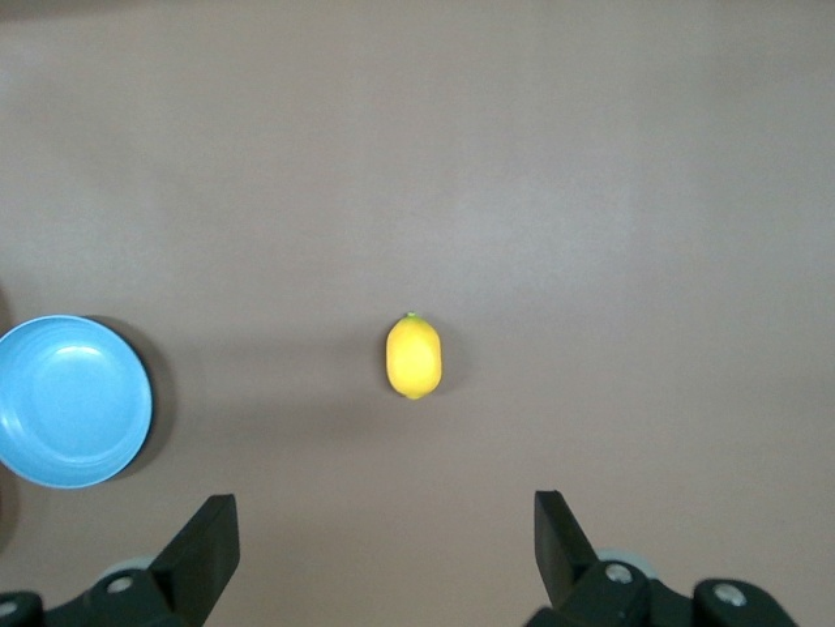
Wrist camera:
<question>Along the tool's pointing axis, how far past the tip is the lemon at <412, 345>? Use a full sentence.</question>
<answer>The forward offset of the lemon at <412, 345> from the gripper's fingertips along the gripper's axis is 35.7 cm.</answer>
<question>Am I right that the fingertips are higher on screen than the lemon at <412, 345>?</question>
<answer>No.</answer>
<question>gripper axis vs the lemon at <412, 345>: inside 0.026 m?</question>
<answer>yes</answer>
